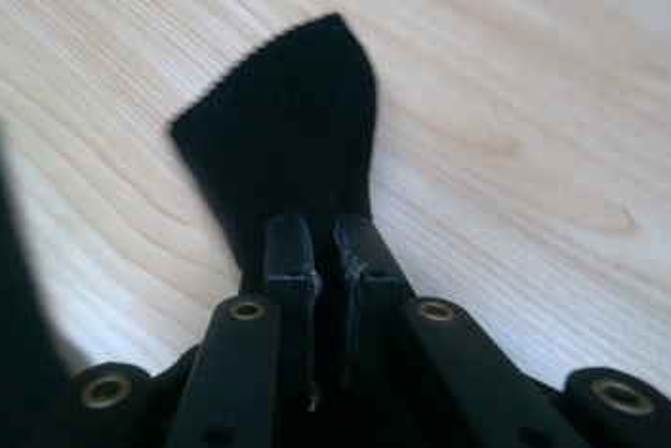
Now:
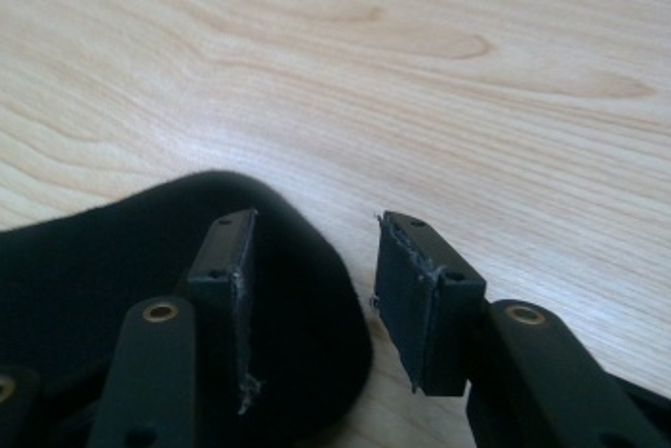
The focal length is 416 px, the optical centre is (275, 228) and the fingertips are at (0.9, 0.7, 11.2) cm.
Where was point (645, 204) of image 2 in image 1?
out of view
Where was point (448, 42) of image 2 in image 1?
[590, 208]
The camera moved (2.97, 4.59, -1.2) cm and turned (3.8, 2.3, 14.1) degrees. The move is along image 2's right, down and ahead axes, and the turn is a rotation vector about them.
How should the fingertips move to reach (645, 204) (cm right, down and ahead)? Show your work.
Match in image 1: out of view, so can't triangulate
Depth by eye ≈ 11.9 cm
Right of the camera = (x − centre x) × depth ÷ focal length = (645 − 275) × 11.9 ÷ 416 = 10.6 cm
Down from the camera = (y − centre y) × depth ÷ focal length = (204 − 228) × 11.9 ÷ 416 = -0.7 cm
From the fingertips = (right, down, depth) − fingertips = (10.6, -0.7, 11.9) − (0.9, 0.7, 11.2) = (9.7, -1.4, 0.7) cm
Would the fingertips close on that exact spot? no
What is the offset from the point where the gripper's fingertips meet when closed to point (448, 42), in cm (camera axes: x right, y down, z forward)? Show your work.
Match in image 1: (590, 208)
Lens distortion: small
With the camera's turn undone = (590, 208) rotated by (-3.8, -2.3, -14.1) degrees = (552, 164)
Disparity in y = 164 − 42 = 122 px
Pixels from centre = 164 − 228 = -64 px
Depth = (focal length × move down − pixels from centre × move ahead) ÷ disparity = (416 × 4.59 − (-64) × (-1.2)) ÷ 122 = (1909.44 − 76.8) ÷ 122 = 1832.64 ÷ 122 = 15.0 cm
Right of the camera = (x − centre x) × depth ÷ focal length = (448 − 275) × 15.0 ÷ 416 = 6.2 cm
Down from the camera = (y − centre y) × depth ÷ focal length = (42 − 228) × 15.0 ÷ 416 = -6.7 cm
From the fingertips = (right, down, depth) − fingertips = (6.2, -6.7, 15.0) − (0.9, 0.7, 11.2) = (5.3, -7.4, 3.8) cm
Would the fingertips close on that exact spot? no
